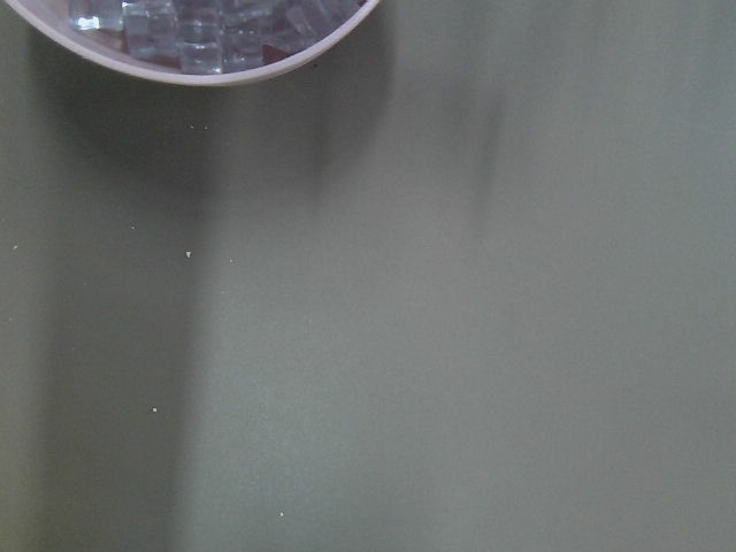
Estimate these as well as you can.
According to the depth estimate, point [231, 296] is 32 cm from the camera.
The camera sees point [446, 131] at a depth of 32 cm.
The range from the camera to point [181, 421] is 33 cm.
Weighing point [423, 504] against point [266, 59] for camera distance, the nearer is point [266, 59].
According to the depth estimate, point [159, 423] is 33 cm from the camera.
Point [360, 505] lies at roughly 35 cm from the camera.
